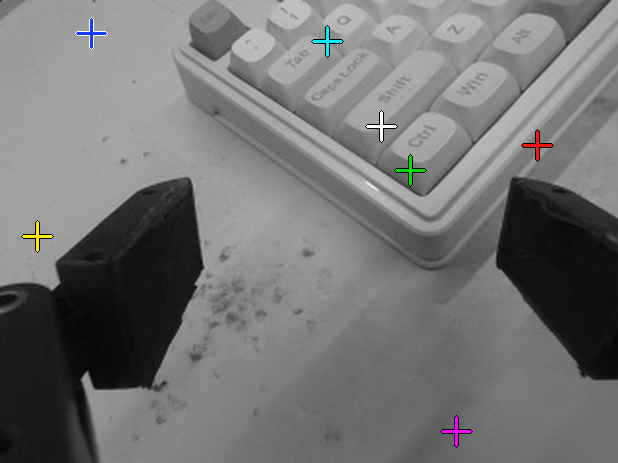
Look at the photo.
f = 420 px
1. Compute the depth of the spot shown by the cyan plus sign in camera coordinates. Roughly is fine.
Around 15 centimeters.
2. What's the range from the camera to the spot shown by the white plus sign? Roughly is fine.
That's 12 centimeters.
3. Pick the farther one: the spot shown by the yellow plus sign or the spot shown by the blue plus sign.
It would be the spot shown by the blue plus sign.
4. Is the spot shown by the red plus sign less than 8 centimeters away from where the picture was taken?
no
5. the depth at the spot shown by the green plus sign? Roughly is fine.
It's roughly 12 centimeters from the lens.
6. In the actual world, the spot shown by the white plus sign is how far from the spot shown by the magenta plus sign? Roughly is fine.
Roughly 9 centimeters.
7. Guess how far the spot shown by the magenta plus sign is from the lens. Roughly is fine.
It's about 11 centimeters away.
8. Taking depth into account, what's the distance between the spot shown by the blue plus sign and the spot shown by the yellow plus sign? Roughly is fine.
About 15 centimeters apart.
